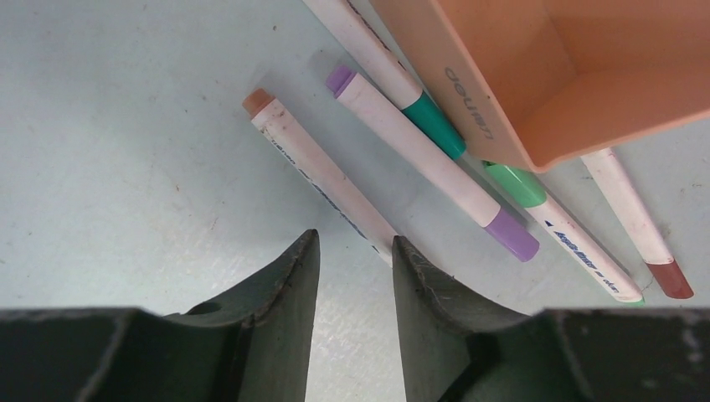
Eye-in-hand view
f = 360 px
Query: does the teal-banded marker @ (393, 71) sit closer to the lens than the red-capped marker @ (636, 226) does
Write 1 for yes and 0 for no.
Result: 1
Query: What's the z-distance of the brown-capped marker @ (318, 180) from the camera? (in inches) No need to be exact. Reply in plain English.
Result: The camera sees the brown-capped marker @ (318, 180) at a depth of 6 in.
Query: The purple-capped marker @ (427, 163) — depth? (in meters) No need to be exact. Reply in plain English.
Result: The purple-capped marker @ (427, 163) sits 0.15 m from the camera.
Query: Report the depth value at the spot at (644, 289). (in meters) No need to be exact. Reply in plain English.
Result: The spot at (644, 289) appears at a camera distance of 0.20 m.
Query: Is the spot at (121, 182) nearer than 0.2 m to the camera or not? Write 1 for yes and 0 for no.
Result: 1
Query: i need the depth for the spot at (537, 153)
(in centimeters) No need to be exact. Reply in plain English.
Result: From where the picture was taken, the spot at (537, 153) is about 13 cm away.
